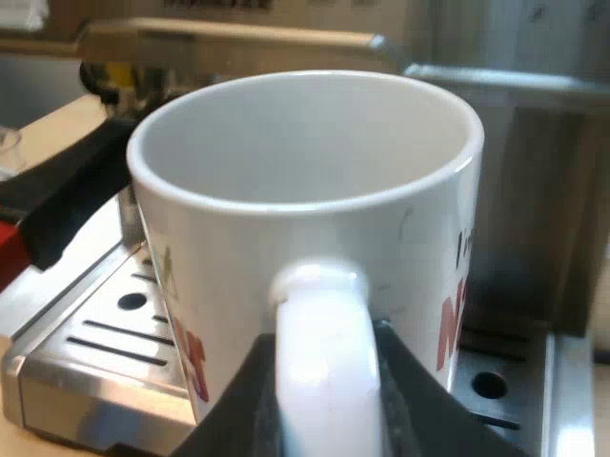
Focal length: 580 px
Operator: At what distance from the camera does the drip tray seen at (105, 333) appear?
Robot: 35.2 centimeters.
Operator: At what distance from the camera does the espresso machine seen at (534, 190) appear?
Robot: 29.8 centimeters.
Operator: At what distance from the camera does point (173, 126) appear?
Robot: 15.5 centimeters.
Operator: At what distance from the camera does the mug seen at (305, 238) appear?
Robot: 11.2 centimeters.
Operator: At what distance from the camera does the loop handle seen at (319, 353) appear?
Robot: 9.2 centimeters.
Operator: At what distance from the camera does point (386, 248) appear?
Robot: 11.8 centimeters.
